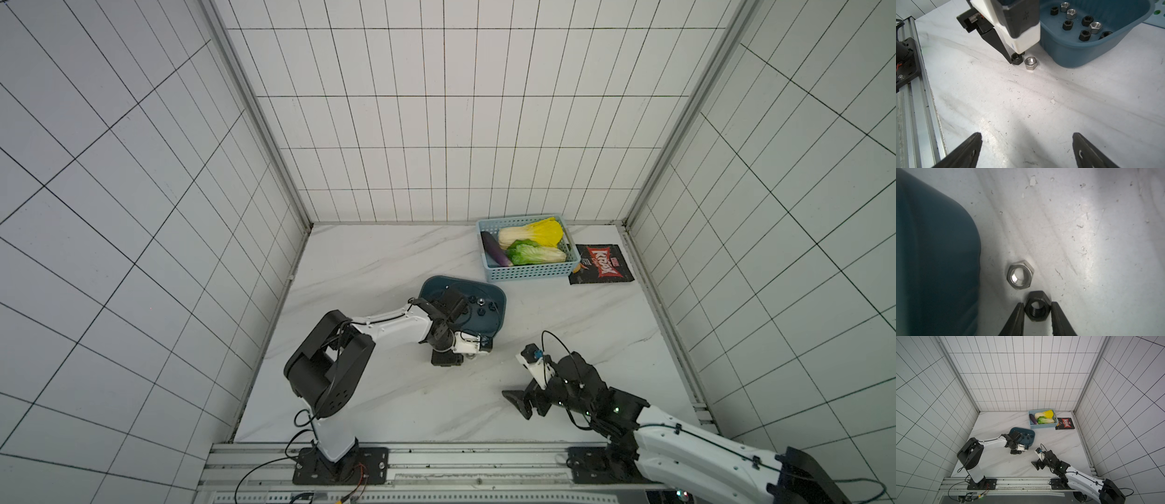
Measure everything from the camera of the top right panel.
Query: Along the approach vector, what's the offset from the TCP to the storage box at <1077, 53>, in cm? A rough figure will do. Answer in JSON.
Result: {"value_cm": 8}
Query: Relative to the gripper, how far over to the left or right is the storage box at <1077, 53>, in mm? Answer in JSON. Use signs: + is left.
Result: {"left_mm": -76}
